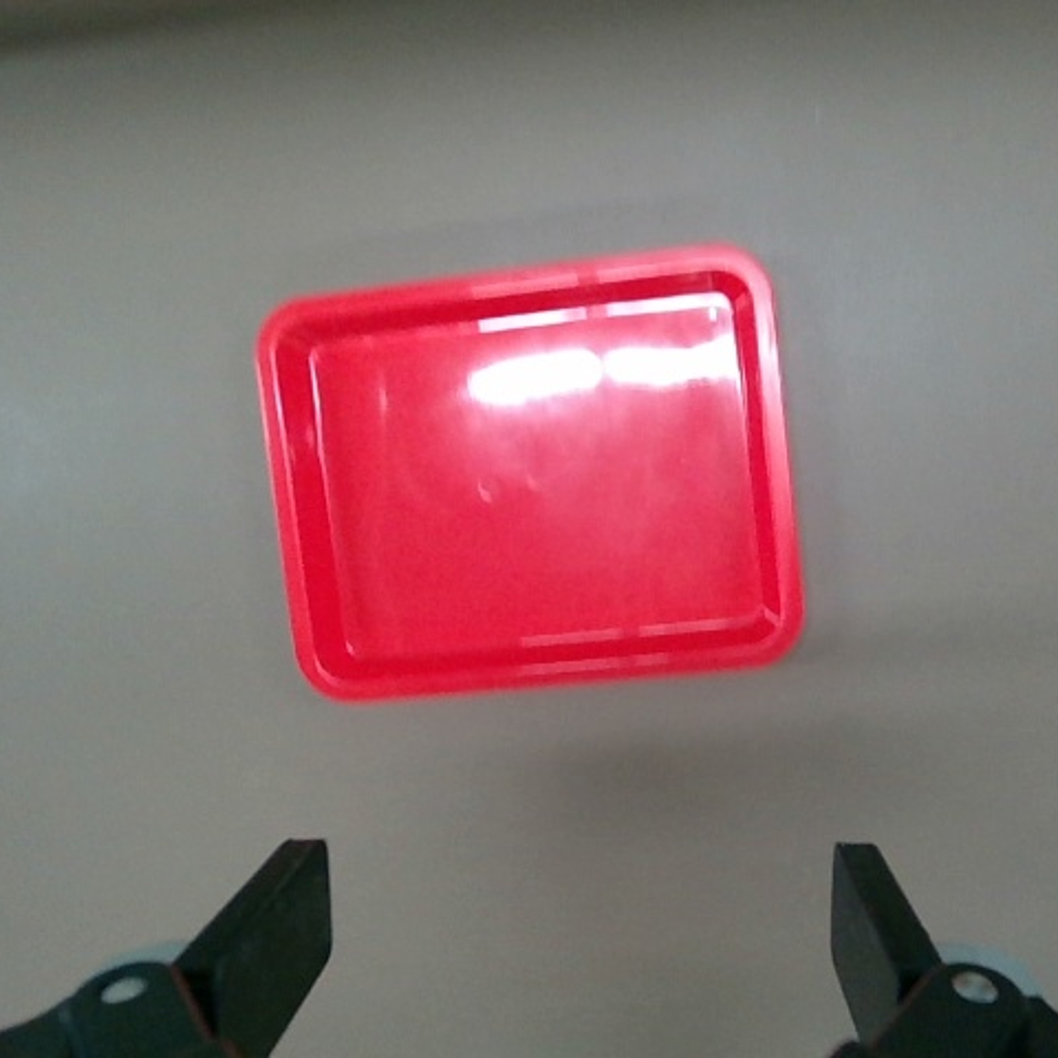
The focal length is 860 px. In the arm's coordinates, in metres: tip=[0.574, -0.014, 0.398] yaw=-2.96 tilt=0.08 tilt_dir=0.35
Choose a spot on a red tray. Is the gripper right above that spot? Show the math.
Red tray: pixel (530, 477)
Going straight down, the gripper lands at: (673, 569)
Offset right in the picture ~ -0.094 m
Offset up in the picture ~ 0.063 m
Picture right, in the arm's axes = (cos(yaw), sin(yaw)) = (cos(-2.96), sin(-2.96)) = (-0.984, -0.181)
Picture up, in the arm's axes = (-sin(yaw), cos(yaw)) = (0.181, -0.984)
Move = offset right * picture right + offset up * picture up = -0.094 * (-0.984, -0.181) + 0.063 * (0.181, -0.984) = (0.104, -0.045) m
Goal = tip + move = (0.574, -0.014) + (0.104, -0.045) = (0.678, -0.059) m
Length of the move = sqrt(0.104**2 + (-0.045)**2) = 0.113 m
Lined up (within 0.02 m)? 0.113 >= 0.02, so no
